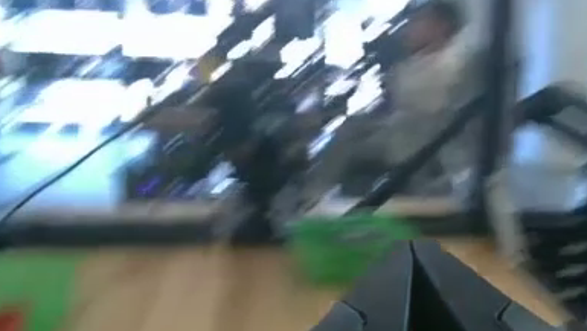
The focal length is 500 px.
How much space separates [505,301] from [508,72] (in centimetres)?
73.5

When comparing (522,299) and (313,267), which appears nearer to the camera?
(522,299)

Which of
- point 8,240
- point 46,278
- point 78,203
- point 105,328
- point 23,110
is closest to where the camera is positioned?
point 105,328

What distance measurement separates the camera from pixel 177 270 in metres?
0.651

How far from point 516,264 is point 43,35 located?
0.881 metres

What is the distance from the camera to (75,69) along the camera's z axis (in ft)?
3.101

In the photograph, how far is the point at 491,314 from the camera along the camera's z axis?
0.216 feet

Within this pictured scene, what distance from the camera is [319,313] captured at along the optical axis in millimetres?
542

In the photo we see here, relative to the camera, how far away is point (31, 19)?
3.106ft

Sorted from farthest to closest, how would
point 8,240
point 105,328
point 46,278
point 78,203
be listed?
point 78,203 > point 8,240 > point 46,278 > point 105,328

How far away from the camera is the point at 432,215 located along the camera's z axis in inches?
29.74

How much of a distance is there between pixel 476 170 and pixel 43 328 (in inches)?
23.75

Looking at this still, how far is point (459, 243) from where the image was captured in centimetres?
70.3

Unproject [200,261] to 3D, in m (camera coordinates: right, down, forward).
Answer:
(-0.118, 0.126, 0.673)

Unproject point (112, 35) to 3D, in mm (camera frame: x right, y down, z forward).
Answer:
(-318, -232, 937)

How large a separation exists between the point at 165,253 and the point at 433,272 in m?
0.651

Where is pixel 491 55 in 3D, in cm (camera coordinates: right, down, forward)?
(30.6, -17.0, 72.6)

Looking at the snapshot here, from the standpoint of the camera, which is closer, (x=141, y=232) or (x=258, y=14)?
(x=141, y=232)

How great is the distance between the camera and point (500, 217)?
71.1 centimetres

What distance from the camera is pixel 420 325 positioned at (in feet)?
0.278

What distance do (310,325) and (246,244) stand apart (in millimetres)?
221

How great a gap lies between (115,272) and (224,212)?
0.193m

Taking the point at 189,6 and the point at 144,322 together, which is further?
the point at 189,6
